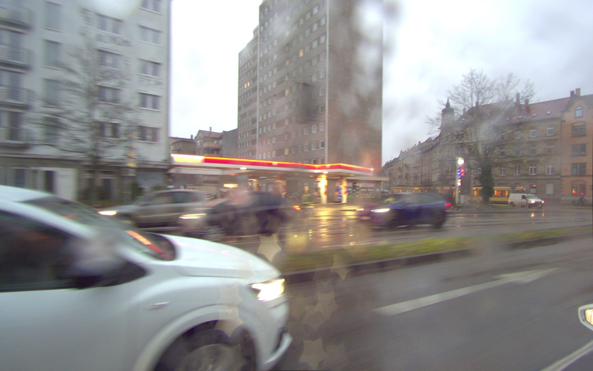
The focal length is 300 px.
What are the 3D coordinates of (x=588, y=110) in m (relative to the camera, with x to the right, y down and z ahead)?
(51.67, -13.30, 54.27)

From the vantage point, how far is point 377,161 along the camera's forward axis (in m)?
54.6

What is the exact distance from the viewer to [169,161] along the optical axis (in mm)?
27443

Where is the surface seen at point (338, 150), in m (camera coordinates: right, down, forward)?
(6.44, -5.90, 49.51)

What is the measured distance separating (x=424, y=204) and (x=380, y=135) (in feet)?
142

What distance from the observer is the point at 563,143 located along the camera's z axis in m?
56.8

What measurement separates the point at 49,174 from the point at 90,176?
6891 millimetres

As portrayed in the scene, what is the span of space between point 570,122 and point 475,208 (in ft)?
136

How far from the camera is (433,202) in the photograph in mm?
13925

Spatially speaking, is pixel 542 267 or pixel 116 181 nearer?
pixel 542 267

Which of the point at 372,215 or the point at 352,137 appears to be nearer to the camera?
the point at 372,215

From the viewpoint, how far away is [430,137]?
38.7 m

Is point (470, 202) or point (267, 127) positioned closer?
point (470, 202)

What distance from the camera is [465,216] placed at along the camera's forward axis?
33049 mm

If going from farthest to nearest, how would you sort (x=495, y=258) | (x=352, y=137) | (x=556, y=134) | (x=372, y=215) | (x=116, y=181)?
1. (x=556, y=134)
2. (x=352, y=137)
3. (x=116, y=181)
4. (x=372, y=215)
5. (x=495, y=258)

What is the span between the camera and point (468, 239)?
819 centimetres

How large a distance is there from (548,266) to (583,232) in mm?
6884

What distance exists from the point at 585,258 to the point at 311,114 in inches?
284

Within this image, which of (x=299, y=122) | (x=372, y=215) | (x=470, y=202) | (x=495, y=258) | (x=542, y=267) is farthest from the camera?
(x=470, y=202)

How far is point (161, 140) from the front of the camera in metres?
27.0

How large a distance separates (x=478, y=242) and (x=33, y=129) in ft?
93.8

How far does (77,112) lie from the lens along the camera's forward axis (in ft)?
77.7

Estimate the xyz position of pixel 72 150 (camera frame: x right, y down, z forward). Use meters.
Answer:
(-14.48, -2.32, 19.46)
